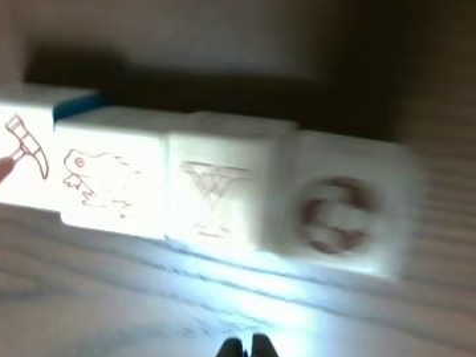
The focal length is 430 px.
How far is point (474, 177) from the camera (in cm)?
12.4
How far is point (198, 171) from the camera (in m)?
0.108
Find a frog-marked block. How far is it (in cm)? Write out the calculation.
Position in the image: (112, 157)
Edges: (55, 158), (165, 176)
Size in the image = √((165 − 55)² + (176 − 158)²) = 111 px
Real size ≈ 3.1 cm
Depth = focal length × real size / size in the image = 430 × 3.1 / 111 = 12.0 cm
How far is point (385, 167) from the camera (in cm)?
10.7
